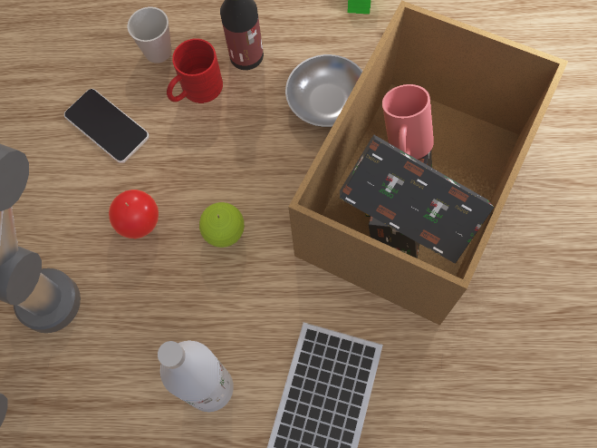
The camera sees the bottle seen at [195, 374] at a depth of 86.5 cm.
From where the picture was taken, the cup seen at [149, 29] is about 128.4 cm away.
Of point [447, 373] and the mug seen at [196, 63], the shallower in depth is point [447, 373].
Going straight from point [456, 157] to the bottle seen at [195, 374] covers 61.0 cm.
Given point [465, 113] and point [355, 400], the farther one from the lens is point [465, 113].
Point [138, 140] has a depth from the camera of 123.1 cm.
